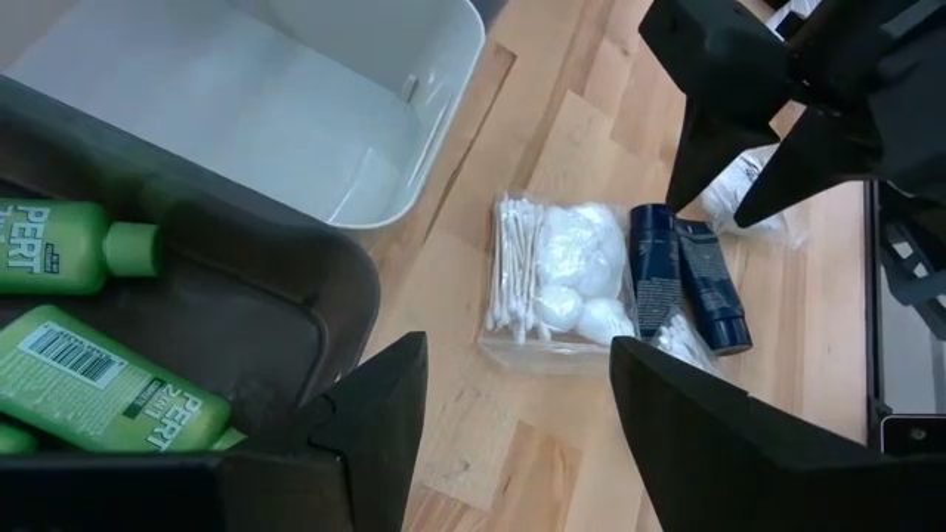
What left/right and up/down correction puts the white bin located at (297,93) dead ahead of the jaws, in cm? Roughly is fine.
11 left / 6 up
Determine how far the end effector tips are from the dark bin located at (252,318). In cm, please. Roughly is fine. Just the number.
16
teleop check: sideways distance from claw to the green bottle located at (64,244), in cm? Roughly is fine.
17 left
